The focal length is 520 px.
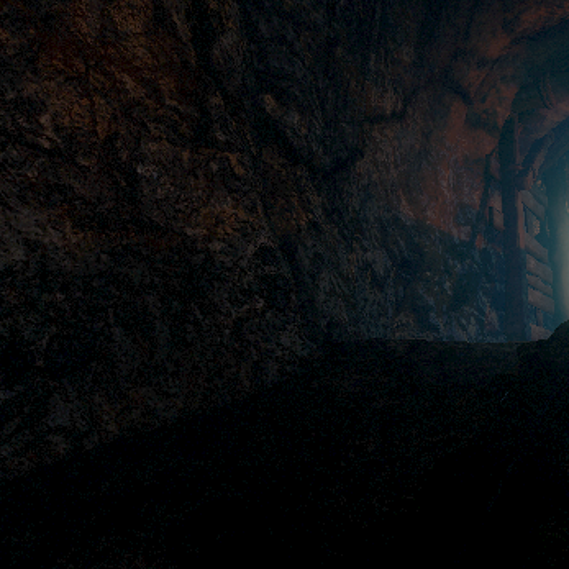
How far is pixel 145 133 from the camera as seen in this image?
2841mm

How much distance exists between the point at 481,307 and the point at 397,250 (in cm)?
260

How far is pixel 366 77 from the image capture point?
506 centimetres

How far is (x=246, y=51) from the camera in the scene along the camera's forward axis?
357 centimetres

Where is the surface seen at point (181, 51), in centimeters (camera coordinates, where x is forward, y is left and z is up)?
(300, 62, 139)

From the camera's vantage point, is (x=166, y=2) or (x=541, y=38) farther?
(x=541, y=38)

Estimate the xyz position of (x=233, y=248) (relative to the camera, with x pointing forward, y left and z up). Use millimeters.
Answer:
(2951, 294, 214)

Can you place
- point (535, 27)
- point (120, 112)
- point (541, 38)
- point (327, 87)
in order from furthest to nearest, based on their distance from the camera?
point (541, 38)
point (535, 27)
point (327, 87)
point (120, 112)

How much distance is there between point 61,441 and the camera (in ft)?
7.87

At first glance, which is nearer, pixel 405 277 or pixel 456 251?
pixel 405 277

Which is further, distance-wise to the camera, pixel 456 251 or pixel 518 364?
pixel 456 251

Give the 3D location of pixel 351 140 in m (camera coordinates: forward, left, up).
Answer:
(4.91, -0.62, 1.38)

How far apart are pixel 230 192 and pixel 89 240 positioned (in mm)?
887

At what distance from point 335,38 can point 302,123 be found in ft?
3.67

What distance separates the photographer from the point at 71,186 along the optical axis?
2579mm

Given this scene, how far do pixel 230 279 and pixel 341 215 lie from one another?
205 centimetres

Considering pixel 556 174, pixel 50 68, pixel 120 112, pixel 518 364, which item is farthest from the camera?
pixel 556 174

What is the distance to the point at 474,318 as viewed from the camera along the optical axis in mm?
7784

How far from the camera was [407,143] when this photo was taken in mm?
6043

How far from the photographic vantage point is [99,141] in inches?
105

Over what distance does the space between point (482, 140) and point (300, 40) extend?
3.76m

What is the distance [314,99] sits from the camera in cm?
426

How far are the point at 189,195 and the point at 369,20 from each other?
3179 mm
